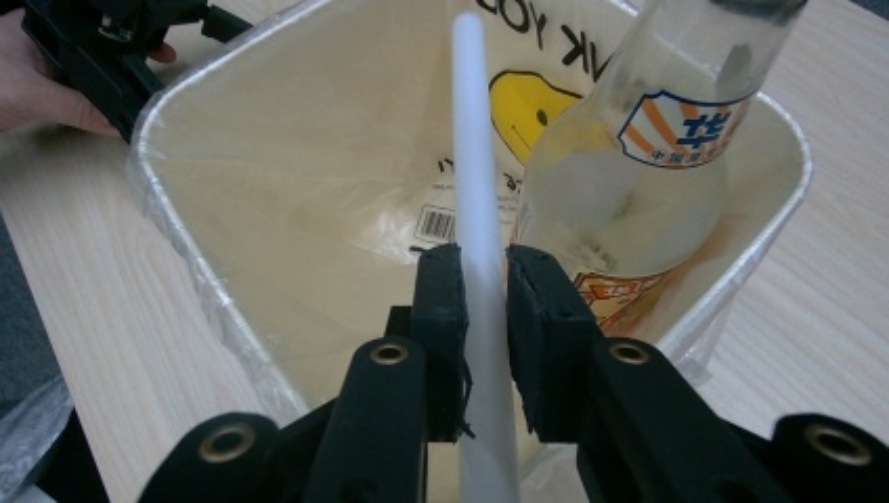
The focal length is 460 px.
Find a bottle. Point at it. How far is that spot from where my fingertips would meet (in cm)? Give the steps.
Where the fingertips would meet: at (479, 277), depth: about 11.2 cm
Bottle: at (625, 189), depth: about 12.1 cm
Ahead = object depth - fingertip depth = 12.1 - 11.2 = 0.9 cm
Right of the fingertips: about 4.0 cm
Down from the fingertips: about -2.3 cm
Distance = sqrt(ahead^2 + right^2 + down^2) = sqrt(0.9^2 + 4.0^2 + (-2.3)^2) = 4.7 cm
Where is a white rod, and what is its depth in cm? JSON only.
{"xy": [489, 466], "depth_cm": 8.8}
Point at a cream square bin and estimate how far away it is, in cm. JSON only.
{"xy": [288, 168], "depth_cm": 19.8}
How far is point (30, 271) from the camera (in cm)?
28.7
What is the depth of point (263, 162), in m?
0.185
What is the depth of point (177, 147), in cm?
14.8
